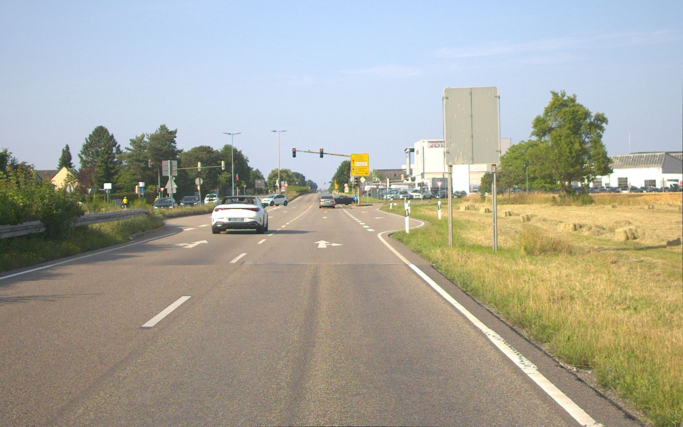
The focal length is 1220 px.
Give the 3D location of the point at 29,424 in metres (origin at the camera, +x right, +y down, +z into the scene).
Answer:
(-1.99, 1.38, 7.84)

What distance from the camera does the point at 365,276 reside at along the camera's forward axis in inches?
849

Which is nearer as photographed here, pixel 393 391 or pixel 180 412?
pixel 180 412

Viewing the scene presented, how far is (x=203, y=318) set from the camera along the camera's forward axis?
14353 millimetres

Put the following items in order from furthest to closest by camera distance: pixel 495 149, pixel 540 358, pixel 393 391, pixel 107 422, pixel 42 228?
pixel 495 149
pixel 42 228
pixel 540 358
pixel 393 391
pixel 107 422

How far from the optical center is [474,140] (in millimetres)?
31706

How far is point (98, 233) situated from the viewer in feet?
108

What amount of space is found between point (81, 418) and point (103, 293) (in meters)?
9.78

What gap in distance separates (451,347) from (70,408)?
4.53 m

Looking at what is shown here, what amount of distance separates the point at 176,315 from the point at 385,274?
7901 mm

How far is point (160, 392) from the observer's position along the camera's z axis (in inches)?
360

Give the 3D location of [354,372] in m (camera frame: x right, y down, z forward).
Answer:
(0.13, 1.37, 10.32)

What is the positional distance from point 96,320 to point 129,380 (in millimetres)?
4496

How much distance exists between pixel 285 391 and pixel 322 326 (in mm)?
4440

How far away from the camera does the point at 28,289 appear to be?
1851 centimetres

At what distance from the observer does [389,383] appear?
31.7ft

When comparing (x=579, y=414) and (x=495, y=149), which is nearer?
(x=579, y=414)

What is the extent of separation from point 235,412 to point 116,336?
453 cm

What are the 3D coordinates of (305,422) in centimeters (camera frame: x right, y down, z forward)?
(-23, 140, 804)

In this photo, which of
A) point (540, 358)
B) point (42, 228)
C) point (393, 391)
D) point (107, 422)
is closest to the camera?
point (107, 422)

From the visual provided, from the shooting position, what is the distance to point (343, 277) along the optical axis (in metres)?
21.2

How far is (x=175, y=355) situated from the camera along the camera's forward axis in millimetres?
11251

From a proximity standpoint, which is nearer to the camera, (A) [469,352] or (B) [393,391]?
(B) [393,391]
